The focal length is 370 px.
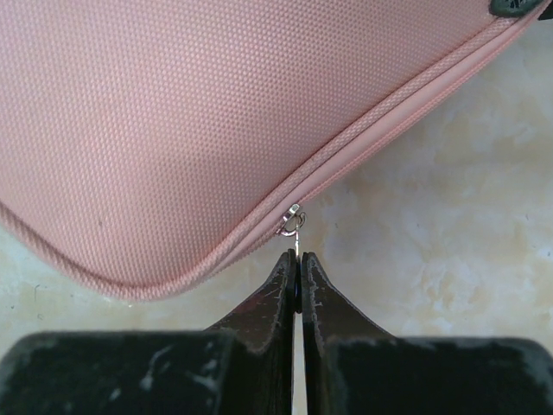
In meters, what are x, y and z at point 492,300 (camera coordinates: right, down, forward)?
(0.140, 0.060, 0.229)

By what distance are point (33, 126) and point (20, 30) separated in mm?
25

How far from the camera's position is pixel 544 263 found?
226 mm

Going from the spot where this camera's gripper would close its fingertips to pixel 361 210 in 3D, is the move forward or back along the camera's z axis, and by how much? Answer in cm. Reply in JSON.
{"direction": "forward", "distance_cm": 7.4}

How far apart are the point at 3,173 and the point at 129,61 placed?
1.95 inches

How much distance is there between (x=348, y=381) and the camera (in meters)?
0.03

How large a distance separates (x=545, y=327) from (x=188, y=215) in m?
0.25

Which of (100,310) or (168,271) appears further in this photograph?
(100,310)

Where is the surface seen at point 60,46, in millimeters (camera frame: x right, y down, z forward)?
(-59, -44, 108)

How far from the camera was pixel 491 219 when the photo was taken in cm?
22.3

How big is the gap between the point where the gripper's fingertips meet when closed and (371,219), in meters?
0.09

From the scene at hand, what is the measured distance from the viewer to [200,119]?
112 mm

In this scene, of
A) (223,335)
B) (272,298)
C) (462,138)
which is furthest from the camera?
(462,138)

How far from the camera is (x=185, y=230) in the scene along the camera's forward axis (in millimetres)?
120

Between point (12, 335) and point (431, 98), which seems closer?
point (431, 98)

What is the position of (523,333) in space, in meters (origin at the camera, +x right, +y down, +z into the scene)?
(0.164, 0.084, 0.232)

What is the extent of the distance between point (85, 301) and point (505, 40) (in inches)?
9.75

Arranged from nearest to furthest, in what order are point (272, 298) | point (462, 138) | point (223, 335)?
point (223, 335) < point (272, 298) < point (462, 138)

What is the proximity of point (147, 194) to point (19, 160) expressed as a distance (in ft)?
0.12

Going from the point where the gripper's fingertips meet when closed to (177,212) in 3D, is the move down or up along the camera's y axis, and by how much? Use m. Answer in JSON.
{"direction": "up", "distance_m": 0.020}

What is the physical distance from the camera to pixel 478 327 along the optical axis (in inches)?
9.11

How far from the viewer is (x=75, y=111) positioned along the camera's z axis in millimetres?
112

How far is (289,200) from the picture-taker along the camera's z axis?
0.410 ft

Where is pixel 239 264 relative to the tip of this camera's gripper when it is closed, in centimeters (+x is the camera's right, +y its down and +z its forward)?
(-3.1, 1.2, 7.8)

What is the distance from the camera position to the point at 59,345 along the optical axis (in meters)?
0.04

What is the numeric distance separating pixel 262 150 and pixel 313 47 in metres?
0.04

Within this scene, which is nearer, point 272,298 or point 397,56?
point 272,298
